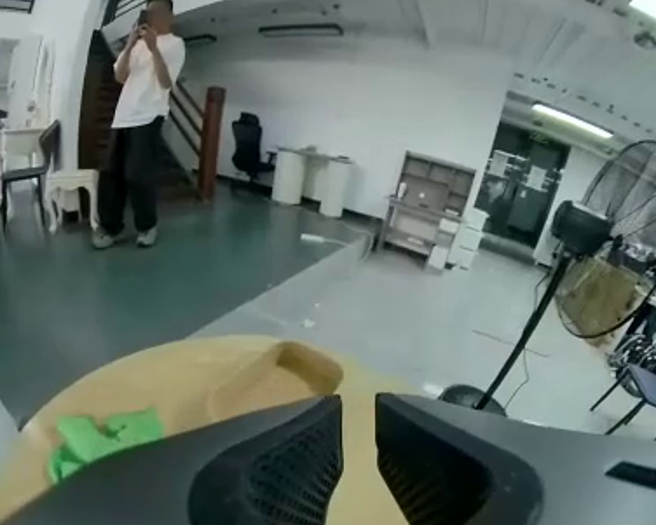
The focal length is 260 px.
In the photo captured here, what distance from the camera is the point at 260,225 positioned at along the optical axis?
2.452 metres

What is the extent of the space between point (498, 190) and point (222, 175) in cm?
530.7

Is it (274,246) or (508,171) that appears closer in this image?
(274,246)

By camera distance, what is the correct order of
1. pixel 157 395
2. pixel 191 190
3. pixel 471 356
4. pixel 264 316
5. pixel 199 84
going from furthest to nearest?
pixel 199 84, pixel 191 190, pixel 471 356, pixel 264 316, pixel 157 395

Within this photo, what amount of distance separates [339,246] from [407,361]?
3.856 ft

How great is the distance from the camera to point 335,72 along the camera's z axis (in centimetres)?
314.5

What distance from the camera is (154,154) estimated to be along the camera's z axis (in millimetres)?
1479

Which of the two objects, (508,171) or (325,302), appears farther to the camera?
(508,171)

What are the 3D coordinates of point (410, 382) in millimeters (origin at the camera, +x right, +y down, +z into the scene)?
(447, 665, 1320)

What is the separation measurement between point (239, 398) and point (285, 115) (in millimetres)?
4046

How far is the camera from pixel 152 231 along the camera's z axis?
5.548ft

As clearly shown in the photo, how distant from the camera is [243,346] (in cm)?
41.0

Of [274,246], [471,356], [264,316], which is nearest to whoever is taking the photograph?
[264,316]

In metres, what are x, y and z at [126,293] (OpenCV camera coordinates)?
(-1.016, 0.151, 1.168)

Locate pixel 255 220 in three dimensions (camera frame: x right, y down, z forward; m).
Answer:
(-0.726, -0.419, 2.601)

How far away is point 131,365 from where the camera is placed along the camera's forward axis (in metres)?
0.323

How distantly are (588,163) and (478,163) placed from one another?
3.350 metres

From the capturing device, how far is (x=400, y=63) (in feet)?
9.236

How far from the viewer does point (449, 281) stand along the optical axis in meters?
2.826

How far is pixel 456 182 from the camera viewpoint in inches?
115.45

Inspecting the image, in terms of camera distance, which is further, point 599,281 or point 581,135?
point 581,135

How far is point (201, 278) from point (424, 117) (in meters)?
3.080

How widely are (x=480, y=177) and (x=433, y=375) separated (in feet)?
8.606
